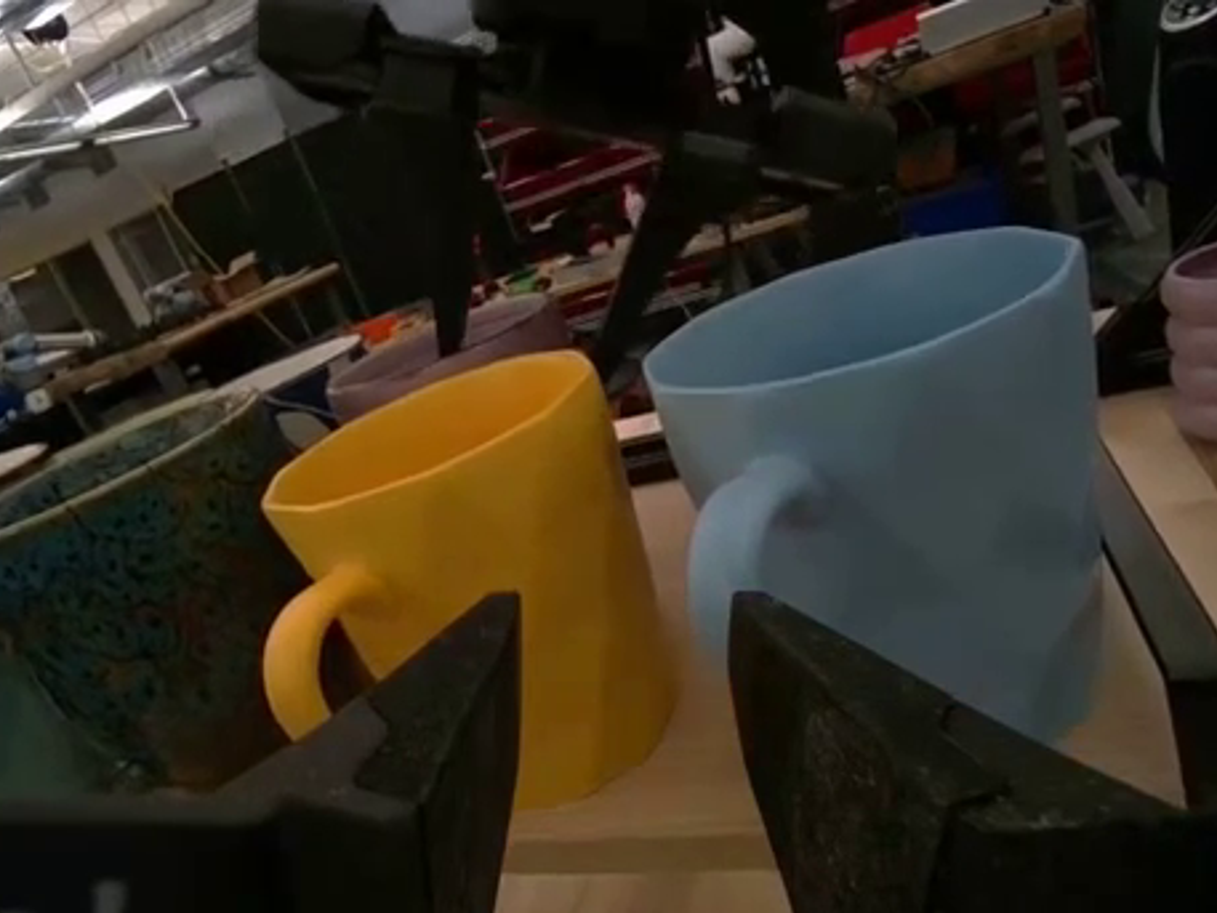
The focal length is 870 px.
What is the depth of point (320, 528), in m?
0.195
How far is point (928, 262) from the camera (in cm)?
21.3
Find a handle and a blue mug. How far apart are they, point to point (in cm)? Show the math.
Handle: pixel (347, 586), depth: about 19.2 cm
Blue mug: pixel (872, 395), depth: about 15.0 cm
Offset across the image: about 10.8 cm
Depth offset = 19.2 - 15.0 = 4.2 cm
Straight-line distance = sqrt(offset across the image^2 + depth offset^2) = sqrt(10.8^2 + 4.2^2) = 11.6 cm
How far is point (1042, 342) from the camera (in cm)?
15.2
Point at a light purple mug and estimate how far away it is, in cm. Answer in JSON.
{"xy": [517, 328], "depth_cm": 30.2}
